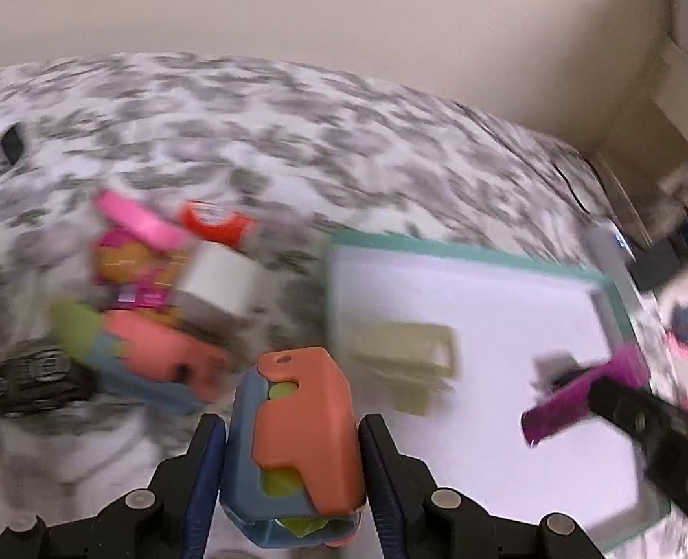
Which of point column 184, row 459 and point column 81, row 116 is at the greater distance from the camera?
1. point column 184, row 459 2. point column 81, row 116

2

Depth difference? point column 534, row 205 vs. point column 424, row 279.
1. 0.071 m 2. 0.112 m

2

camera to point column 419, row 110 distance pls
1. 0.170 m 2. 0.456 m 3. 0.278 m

2

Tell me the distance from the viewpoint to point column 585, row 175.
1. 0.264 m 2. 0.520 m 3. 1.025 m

2

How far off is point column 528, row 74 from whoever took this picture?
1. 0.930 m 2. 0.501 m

2

